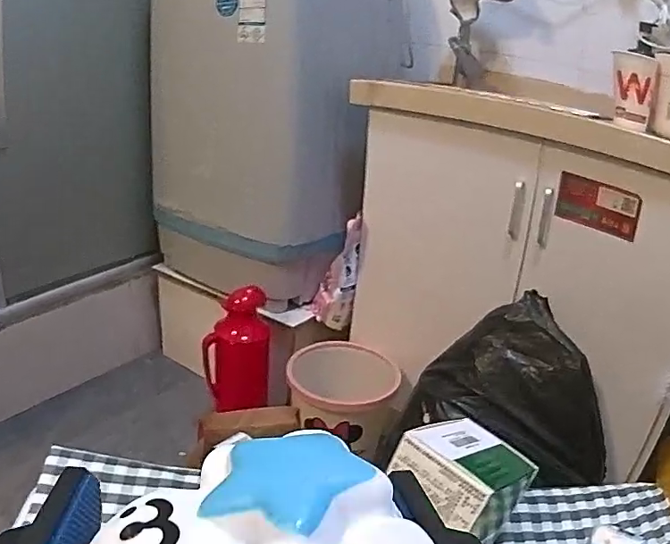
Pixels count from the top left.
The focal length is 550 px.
**How far does the point at (x=188, y=445) lie from the point of view of this shot?
a) 558 mm
b) 2481 mm
c) 264 mm
d) 1176 mm**
d

**Which lies at the greater depth: the point at (x=357, y=211) or the point at (x=158, y=244)?
a) the point at (x=357, y=211)
b) the point at (x=158, y=244)**
b

**camera-to-point at (x=128, y=121) minus camera-to-point at (x=237, y=523)?
a) 1184 mm
b) 593 mm**
a

**Give me the depth of the point at (x=432, y=145).
a) 2095 mm
b) 464 mm
c) 986 mm**
c

**Say the depth of the point at (x=4, y=321).
a) 658 mm
b) 391 mm
c) 1108 mm
d) 1865 mm**
c

